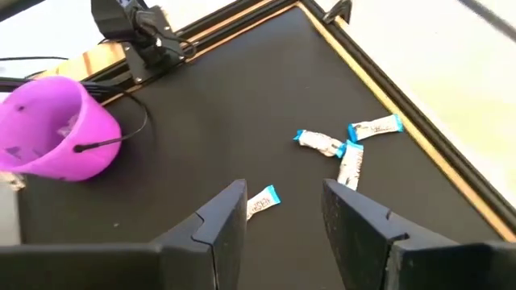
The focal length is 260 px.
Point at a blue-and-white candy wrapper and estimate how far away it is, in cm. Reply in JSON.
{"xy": [388, 124], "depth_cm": 46.0}
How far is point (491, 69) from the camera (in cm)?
141.2
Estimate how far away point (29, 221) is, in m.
0.50
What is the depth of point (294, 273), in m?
0.40
